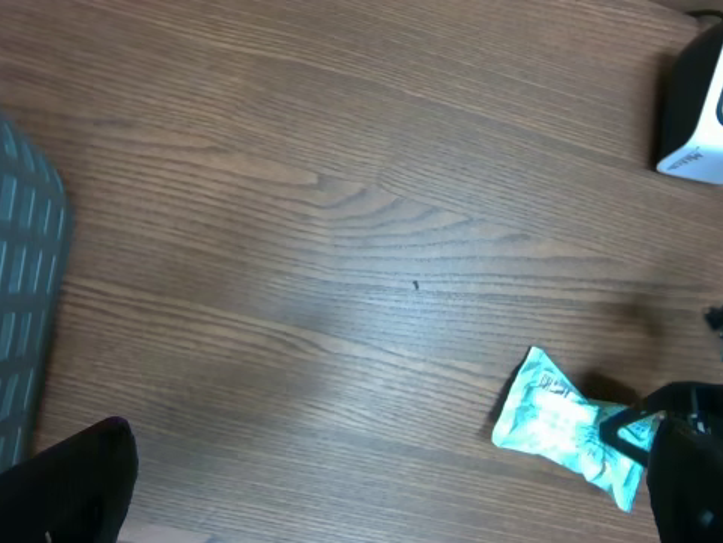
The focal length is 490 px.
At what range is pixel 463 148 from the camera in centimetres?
41.3

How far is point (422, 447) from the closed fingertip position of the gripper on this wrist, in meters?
0.312

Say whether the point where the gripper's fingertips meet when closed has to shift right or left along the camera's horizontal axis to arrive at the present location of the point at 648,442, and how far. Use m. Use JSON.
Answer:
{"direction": "right", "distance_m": 0.201}

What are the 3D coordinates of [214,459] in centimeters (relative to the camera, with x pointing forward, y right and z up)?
(36.6, -10.8, -13.9)

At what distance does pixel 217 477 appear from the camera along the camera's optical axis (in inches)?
14.35

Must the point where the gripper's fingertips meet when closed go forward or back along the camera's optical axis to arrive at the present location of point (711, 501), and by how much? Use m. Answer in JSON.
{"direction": "back", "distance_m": 0.022}

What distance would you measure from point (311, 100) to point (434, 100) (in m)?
0.104

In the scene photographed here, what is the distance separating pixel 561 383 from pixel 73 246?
39.5cm

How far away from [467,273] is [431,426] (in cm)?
12.7

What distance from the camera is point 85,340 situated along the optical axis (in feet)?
1.186

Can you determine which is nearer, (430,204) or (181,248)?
(181,248)

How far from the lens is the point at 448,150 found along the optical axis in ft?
1.348

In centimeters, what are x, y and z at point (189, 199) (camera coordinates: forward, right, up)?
(38.0, -13.1, 5.5)

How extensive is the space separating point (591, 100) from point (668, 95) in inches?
2.84

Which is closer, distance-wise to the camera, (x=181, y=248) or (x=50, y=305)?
(x=50, y=305)

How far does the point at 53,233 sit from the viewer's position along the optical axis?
318 mm

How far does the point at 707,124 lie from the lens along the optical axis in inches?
14.74

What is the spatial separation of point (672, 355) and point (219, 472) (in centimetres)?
39.5

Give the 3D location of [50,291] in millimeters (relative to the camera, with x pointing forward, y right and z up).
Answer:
(333, -206, -13)

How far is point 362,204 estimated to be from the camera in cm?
39.7

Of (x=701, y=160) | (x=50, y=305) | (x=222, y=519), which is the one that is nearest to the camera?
(x=50, y=305)

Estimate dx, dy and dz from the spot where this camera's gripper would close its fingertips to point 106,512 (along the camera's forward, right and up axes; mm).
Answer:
(-9, -48, -8)

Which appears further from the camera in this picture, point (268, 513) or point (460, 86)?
point (460, 86)

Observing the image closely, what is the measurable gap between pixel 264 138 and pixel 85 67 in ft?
0.466

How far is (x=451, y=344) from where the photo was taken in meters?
0.396

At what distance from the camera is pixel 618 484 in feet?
1.211

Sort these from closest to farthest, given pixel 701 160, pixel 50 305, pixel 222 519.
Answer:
pixel 50 305
pixel 222 519
pixel 701 160
